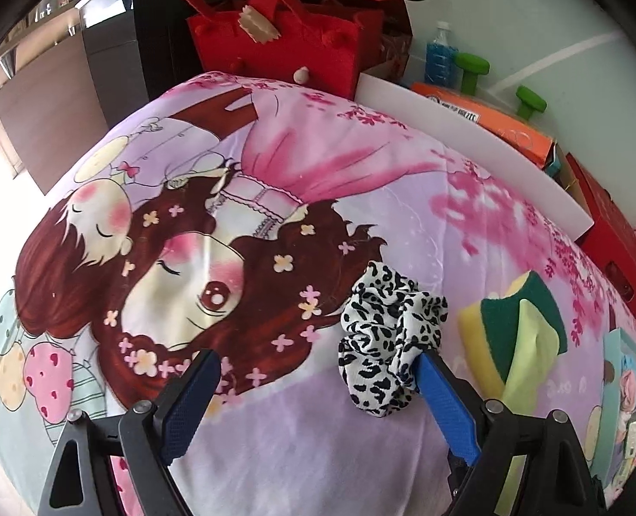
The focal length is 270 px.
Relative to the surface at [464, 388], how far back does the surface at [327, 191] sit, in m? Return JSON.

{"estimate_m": 0.130}

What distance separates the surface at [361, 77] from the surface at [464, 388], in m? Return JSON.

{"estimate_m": 0.376}

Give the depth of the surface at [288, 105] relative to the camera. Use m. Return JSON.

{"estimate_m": 0.276}

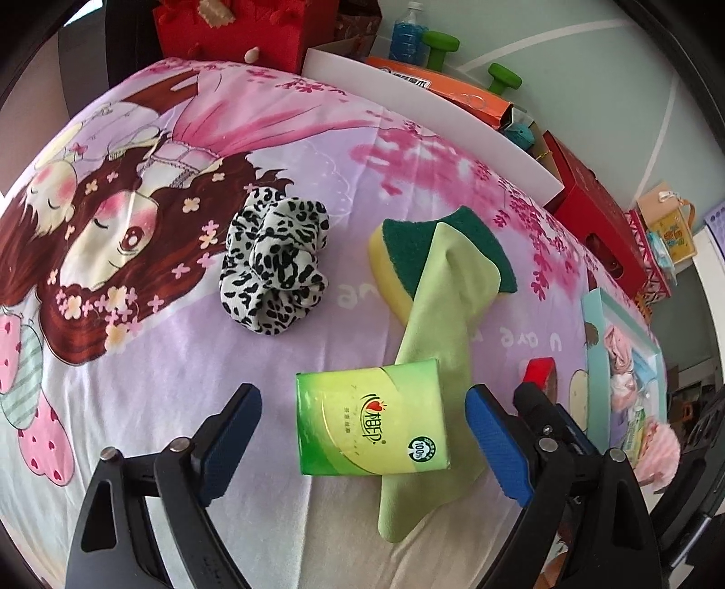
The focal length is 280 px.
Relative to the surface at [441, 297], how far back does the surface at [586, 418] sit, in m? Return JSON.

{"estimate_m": 0.062}

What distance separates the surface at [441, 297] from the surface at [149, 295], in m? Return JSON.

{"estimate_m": 0.162}

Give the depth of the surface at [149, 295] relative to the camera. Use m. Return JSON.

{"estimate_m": 0.125}

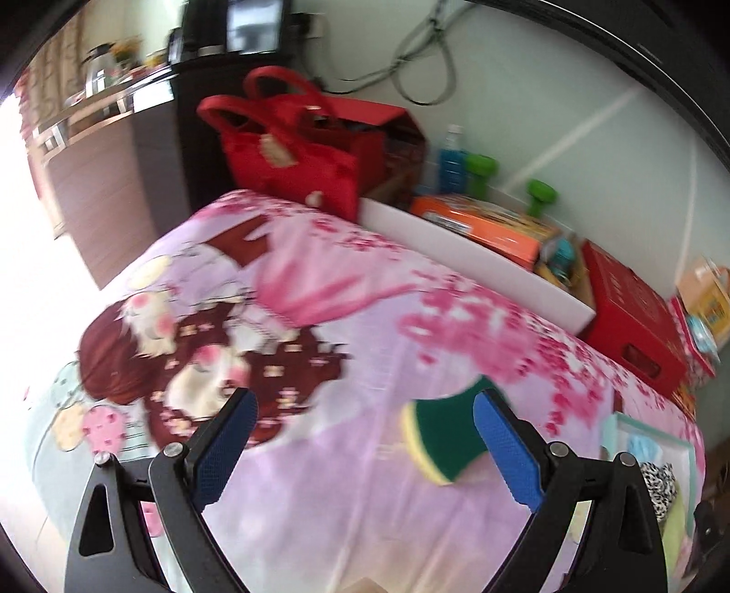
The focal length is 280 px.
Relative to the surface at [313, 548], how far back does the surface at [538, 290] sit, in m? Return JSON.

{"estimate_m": 0.201}

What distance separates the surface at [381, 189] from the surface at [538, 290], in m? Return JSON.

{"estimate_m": 0.318}

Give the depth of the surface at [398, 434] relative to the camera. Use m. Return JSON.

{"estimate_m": 0.228}

